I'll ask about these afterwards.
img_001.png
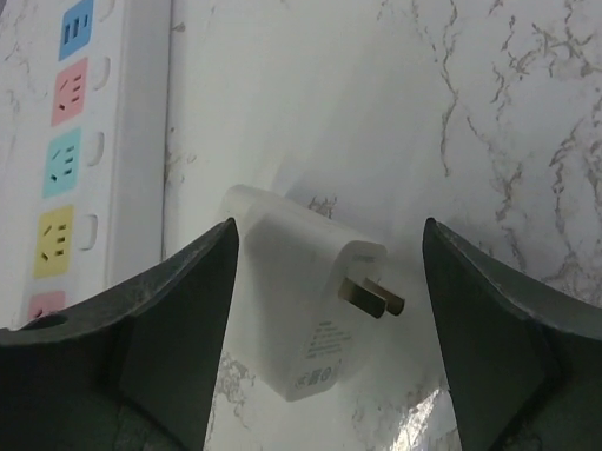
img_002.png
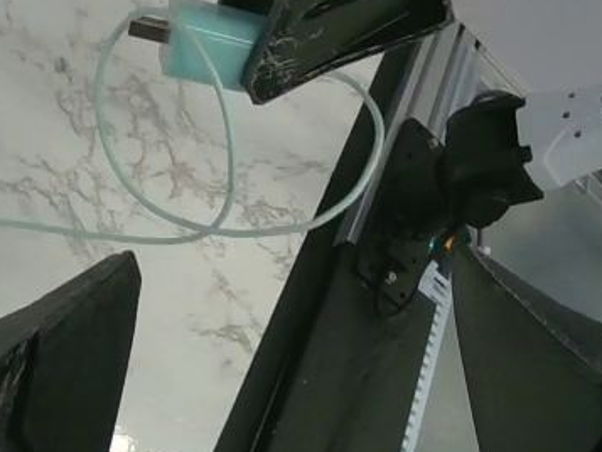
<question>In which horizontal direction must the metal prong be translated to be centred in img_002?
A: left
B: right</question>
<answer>B</answer>
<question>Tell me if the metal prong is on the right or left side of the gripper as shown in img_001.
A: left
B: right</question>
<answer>B</answer>
